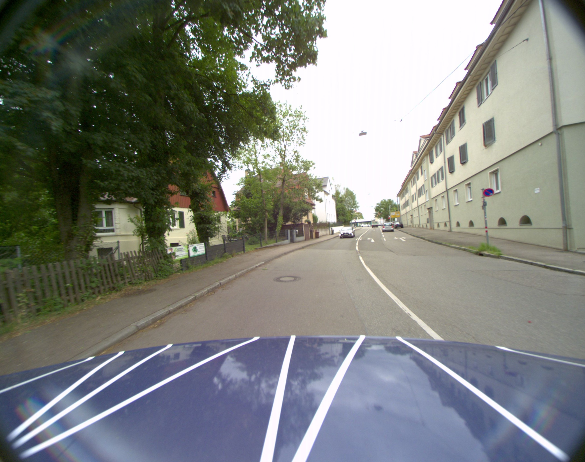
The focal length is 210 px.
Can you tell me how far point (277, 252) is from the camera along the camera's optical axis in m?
13.4

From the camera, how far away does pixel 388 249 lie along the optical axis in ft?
47.1

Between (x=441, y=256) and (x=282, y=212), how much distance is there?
598 inches

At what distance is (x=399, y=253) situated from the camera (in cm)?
1202

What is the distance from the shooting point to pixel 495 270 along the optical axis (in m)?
7.29

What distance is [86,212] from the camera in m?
5.00

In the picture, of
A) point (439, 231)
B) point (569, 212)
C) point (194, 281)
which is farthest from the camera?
point (439, 231)

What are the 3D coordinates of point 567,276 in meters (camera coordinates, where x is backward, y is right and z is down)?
(-6.04, 8.06, 1.25)

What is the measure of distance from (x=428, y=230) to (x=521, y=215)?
19556mm

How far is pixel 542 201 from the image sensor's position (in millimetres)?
9057

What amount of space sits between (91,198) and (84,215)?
454mm

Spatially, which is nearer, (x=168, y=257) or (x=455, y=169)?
(x=168, y=257)

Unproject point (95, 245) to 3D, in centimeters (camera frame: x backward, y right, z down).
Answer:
(-565, -545, 32)

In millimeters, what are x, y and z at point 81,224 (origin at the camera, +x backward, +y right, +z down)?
(-4923, -5076, -217)

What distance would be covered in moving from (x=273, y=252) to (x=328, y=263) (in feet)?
16.0

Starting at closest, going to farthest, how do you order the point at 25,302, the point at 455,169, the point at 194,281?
the point at 25,302 → the point at 194,281 → the point at 455,169

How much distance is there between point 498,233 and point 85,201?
19305mm

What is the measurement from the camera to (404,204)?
5537cm

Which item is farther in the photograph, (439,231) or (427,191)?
(427,191)

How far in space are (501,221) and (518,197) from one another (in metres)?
2.18

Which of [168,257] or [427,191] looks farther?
[427,191]

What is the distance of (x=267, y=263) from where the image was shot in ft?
31.0

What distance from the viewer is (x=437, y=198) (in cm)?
2486
